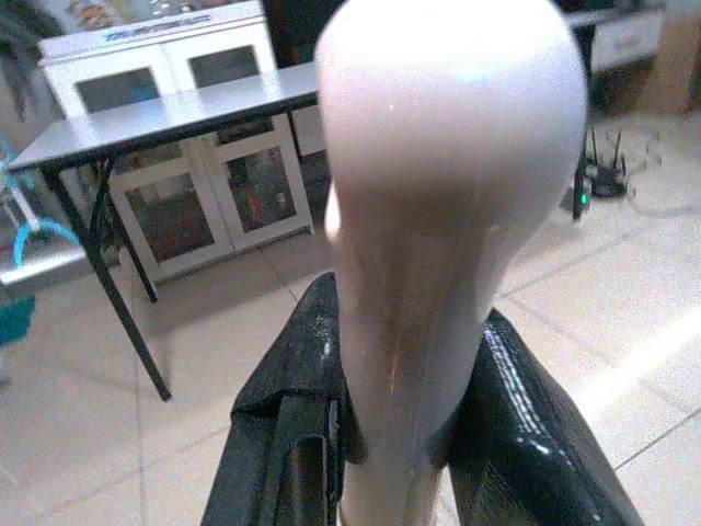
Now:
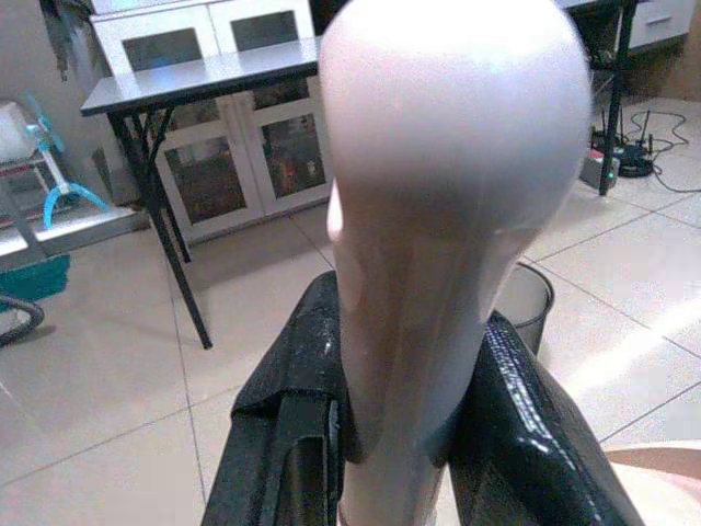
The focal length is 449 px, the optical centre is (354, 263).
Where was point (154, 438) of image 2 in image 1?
[103, 506]
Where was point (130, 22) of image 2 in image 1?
[83, 64]
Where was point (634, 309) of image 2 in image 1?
[605, 346]
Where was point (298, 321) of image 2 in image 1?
on the gripper
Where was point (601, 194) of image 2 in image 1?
[575, 219]
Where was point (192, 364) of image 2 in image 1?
[149, 419]
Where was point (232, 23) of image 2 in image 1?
[189, 60]
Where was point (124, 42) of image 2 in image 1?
[77, 84]
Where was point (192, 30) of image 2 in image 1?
[147, 69]
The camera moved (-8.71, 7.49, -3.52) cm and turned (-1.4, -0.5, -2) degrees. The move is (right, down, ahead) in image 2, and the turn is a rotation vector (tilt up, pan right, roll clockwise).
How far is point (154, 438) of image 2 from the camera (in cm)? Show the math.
Match in image 1: (103, 506)
Lens distortion: small
Without the rotation = (103, 506) rotated by (1.4, 0.5, 2) degrees = (103, 482)
Shift in x = 103 - 154 = -51 px
Pixels from centre = 103 - 354 = -251 px
Depth = (focal length × move right - pixels from centre × move ahead) / shift = (449 × (-8.71) - (-251) × (-3.52)) / (-51) = (-3910.79 - 883.52) / (-51) = -4794.31 / (-51) = 94.0 cm
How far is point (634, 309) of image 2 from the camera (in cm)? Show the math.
Match in image 1: (605, 346)
Lens distortion: small
Without the rotation = (605, 346) rotated by (1.4, 0.5, 2) degrees = (606, 344)
Shift in y = 344 - 309 = 35 px
Pixels from centre = 344 - 263 = 81 px
Depth = (focal length × move down - pixels from centre × move ahead) / shift = (449 × 7.49 - 81 × (-3.52)) / 35 = (3363.01 - (-285.12)) / 35 = 3648.13 / 35 = 104.2 cm
